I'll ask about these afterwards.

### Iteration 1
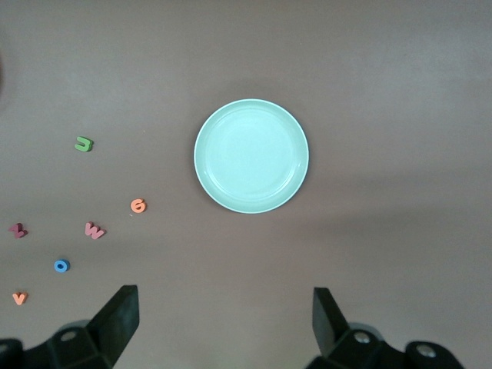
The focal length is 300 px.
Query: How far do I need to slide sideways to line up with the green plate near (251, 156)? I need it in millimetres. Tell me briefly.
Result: 20 mm to the right or so.
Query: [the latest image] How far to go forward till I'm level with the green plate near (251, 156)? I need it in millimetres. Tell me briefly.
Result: Roughly 381 mm.

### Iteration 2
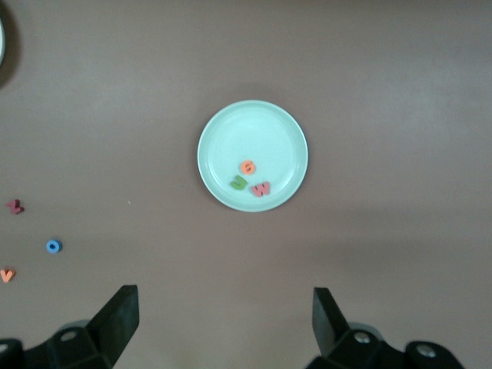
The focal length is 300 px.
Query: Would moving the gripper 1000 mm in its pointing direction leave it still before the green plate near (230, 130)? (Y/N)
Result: N

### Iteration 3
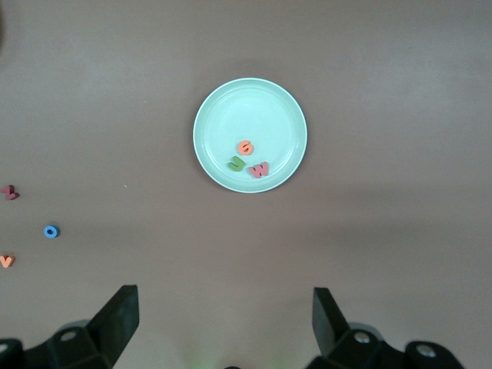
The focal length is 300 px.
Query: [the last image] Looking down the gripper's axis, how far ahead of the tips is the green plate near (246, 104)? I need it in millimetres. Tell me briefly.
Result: 382 mm or so.
